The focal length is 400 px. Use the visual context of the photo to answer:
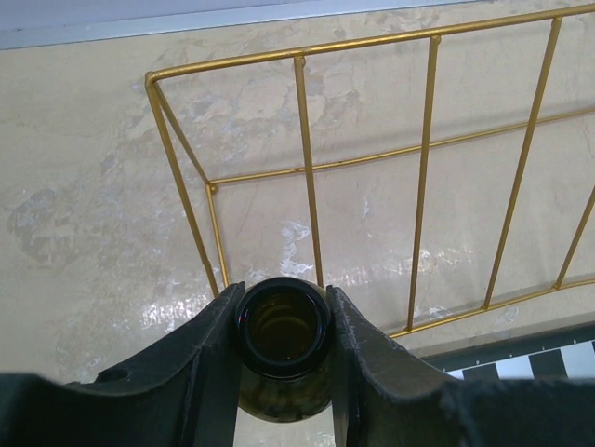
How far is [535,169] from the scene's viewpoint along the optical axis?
0.449 m

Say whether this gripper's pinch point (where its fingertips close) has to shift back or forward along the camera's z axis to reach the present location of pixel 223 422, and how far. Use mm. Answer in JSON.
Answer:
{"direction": "back", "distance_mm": 44}

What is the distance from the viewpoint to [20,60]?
17.30 inches

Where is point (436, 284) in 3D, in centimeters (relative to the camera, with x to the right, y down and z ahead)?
(14.7, 6.4, 41.8)

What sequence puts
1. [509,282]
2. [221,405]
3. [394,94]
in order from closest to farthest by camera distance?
[221,405] → [509,282] → [394,94]

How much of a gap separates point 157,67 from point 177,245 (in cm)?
20.1

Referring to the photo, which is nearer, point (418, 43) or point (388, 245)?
point (388, 245)

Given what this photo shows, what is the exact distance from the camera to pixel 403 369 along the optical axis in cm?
7.4

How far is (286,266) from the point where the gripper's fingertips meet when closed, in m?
0.266

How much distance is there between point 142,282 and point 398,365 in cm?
37.2

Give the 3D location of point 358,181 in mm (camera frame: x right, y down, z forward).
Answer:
(67, -46, 434)

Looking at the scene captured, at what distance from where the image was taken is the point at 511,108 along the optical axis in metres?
0.461

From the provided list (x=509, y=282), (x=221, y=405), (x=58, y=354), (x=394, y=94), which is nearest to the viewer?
(x=221, y=405)

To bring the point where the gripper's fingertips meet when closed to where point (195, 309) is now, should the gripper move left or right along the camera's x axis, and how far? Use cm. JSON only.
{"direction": "left", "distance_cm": 9.7}

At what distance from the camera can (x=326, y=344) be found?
112 millimetres

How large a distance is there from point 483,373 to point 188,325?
371mm

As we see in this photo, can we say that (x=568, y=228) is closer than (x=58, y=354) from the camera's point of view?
No

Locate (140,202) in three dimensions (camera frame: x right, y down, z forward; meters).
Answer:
(-0.162, -0.022, 0.417)

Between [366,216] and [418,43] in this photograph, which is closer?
[366,216]

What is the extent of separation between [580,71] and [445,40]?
0.172 meters

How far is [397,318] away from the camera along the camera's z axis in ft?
1.343

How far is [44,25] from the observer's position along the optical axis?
453 millimetres

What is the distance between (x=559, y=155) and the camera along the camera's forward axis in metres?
0.454

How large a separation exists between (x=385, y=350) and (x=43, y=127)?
1.525 feet

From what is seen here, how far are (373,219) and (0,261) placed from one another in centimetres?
38.0

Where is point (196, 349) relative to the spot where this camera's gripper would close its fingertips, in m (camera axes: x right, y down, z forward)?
(-0.018, 0.002, -0.062)

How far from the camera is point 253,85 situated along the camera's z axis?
0.448 meters
